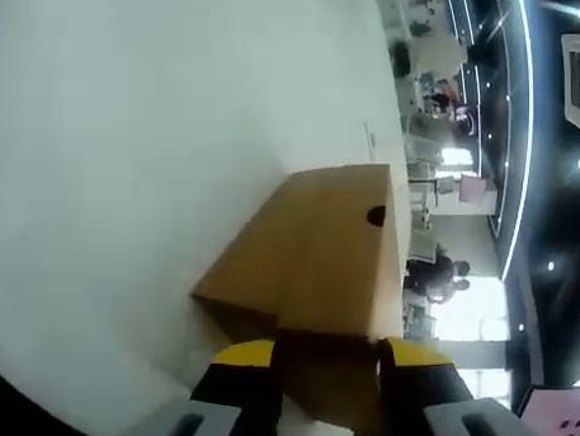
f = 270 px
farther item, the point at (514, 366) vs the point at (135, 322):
point at (514, 366)
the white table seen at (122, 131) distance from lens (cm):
11.0
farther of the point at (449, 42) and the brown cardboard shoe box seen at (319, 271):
point at (449, 42)
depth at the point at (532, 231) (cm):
305.5
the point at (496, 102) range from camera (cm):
402.2
